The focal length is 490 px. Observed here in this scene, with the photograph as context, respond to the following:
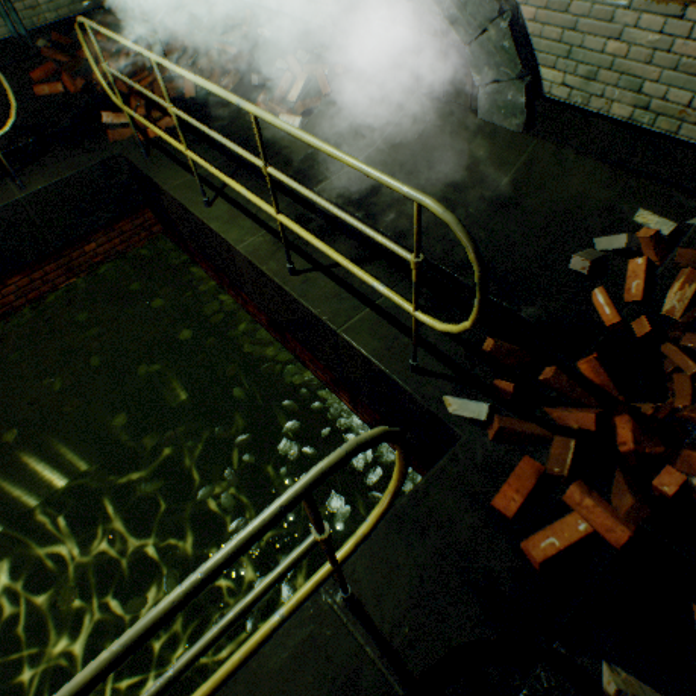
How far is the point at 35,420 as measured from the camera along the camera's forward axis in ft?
21.1

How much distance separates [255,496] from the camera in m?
7.64

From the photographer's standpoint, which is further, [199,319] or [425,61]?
[199,319]

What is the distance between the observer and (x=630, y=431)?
2.59 meters

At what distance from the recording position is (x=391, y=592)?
2345 millimetres

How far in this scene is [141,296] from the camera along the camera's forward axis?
21.0 ft

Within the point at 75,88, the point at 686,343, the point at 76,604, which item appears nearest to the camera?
the point at 686,343

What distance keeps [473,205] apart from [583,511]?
227cm

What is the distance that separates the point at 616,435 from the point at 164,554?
270 inches

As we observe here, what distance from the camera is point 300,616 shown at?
7.61 feet

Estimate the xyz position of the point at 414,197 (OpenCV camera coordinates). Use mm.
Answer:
(279, -639, 1996)

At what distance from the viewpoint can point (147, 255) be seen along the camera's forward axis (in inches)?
228

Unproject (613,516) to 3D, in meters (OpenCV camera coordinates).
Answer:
(1.24, 0.77, 2.36)

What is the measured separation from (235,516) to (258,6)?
6.98 metres

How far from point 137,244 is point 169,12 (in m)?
2.94

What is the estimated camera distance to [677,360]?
274 cm

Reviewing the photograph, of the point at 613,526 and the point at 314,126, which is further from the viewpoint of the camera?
the point at 314,126

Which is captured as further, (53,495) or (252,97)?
(53,495)

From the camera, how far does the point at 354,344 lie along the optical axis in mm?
3203

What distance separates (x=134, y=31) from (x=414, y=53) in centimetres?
414

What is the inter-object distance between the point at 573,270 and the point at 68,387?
6.23 m

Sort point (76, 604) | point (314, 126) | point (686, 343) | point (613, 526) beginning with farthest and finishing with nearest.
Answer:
point (76, 604) > point (314, 126) > point (686, 343) > point (613, 526)

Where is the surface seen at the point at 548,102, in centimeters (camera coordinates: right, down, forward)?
(150, -186, 351)
